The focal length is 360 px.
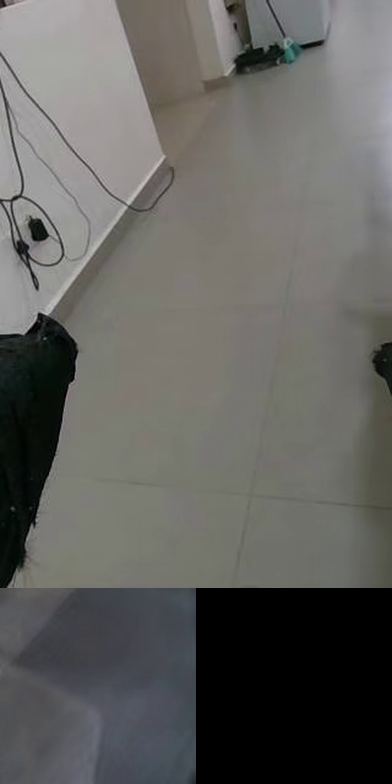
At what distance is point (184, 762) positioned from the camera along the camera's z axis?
6.08 inches

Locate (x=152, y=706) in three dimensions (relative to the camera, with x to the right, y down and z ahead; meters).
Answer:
(0.026, 0.010, 0.173)

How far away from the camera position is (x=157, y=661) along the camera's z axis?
0.621ft

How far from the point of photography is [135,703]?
6.88 inches

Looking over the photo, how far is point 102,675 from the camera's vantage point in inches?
7.31

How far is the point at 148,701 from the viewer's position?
0.574 feet

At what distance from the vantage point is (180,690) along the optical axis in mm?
178

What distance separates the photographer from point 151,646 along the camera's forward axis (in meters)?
0.195

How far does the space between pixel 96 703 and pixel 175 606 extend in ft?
0.257

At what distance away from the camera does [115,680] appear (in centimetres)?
18.3

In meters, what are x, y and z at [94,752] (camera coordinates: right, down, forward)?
(-0.002, 0.029, 0.160)

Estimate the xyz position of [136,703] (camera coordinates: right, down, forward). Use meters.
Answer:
(0.018, 0.008, 0.175)

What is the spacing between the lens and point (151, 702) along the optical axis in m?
0.175
